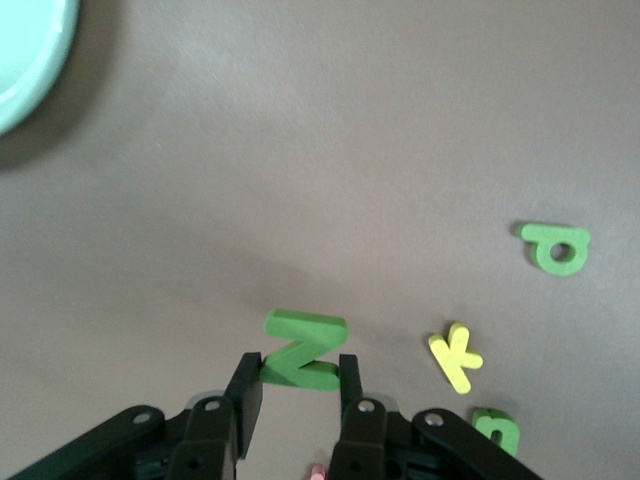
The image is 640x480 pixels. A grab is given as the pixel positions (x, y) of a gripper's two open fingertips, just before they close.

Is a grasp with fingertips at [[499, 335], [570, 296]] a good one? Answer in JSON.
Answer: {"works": false, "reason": "misses"}

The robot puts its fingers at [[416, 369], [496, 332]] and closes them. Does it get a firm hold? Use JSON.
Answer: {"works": true}

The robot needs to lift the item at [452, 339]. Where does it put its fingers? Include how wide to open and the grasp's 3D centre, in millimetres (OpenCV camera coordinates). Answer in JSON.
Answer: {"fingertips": [[422, 372], [495, 338]], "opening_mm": 43, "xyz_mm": [73, 60, 208]}

